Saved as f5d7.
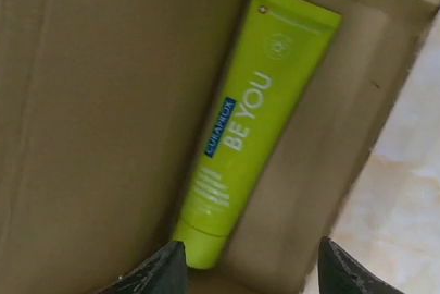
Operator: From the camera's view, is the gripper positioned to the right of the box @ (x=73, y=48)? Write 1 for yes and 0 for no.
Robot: 1
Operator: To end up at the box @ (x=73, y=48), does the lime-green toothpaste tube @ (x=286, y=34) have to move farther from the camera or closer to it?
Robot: Closer.
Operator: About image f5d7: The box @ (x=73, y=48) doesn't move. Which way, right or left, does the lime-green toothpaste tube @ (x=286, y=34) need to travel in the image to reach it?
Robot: Left.
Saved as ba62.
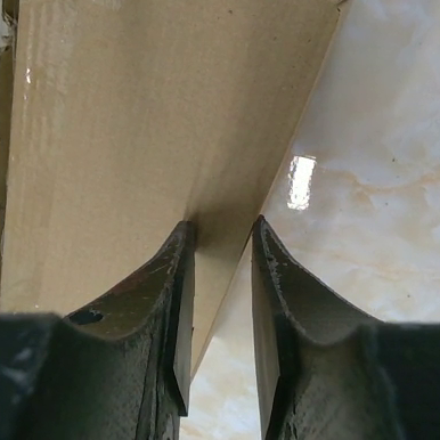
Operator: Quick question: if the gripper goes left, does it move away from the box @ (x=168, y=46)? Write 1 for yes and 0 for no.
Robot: 0
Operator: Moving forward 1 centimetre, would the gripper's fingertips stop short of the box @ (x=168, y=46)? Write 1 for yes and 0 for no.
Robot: 1
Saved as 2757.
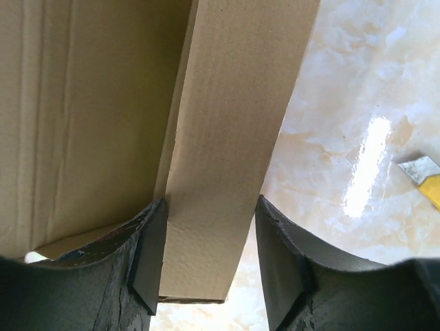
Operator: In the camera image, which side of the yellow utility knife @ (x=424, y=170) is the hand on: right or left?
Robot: Left.
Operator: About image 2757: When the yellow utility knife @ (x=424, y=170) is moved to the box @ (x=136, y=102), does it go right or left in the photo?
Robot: Left.
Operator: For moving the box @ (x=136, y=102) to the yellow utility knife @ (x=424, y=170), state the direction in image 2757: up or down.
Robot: Down.
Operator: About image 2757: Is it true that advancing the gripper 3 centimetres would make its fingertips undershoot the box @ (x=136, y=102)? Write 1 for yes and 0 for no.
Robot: 1
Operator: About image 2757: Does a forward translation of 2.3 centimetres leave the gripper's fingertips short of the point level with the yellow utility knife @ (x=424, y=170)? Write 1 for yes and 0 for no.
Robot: 1
